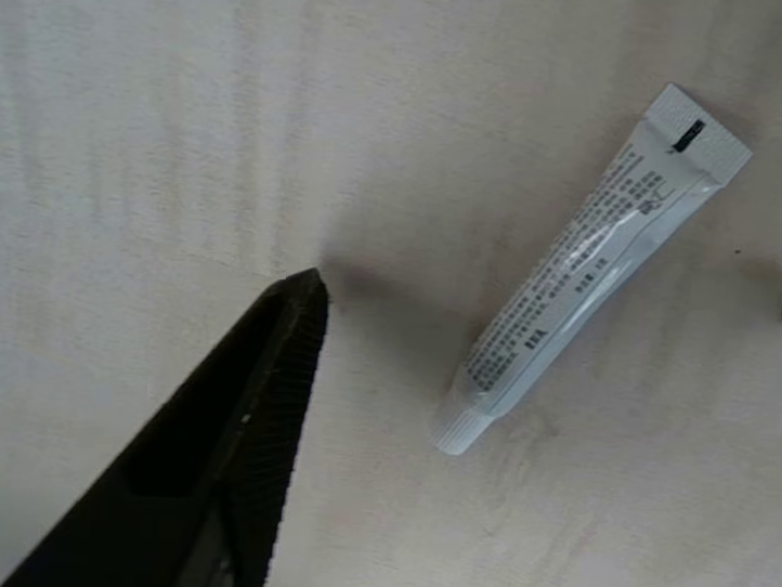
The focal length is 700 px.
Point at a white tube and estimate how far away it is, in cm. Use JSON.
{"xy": [585, 265], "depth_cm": 11.7}
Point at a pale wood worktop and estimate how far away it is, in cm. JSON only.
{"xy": [72, 127], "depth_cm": 12.2}
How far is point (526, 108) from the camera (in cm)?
11.5
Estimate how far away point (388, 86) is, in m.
0.115
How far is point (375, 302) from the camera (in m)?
0.133
